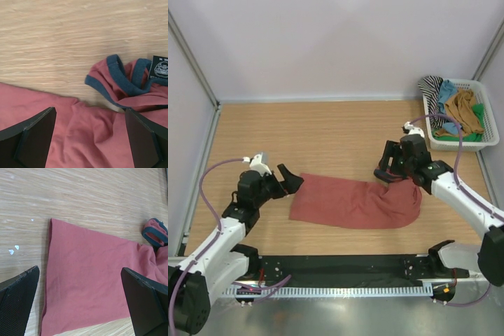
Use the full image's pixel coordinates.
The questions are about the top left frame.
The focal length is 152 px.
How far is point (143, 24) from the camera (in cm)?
24.2
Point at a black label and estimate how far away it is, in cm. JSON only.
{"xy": [164, 68], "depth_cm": 22.0}
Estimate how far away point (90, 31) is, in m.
0.268
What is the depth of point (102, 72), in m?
0.242
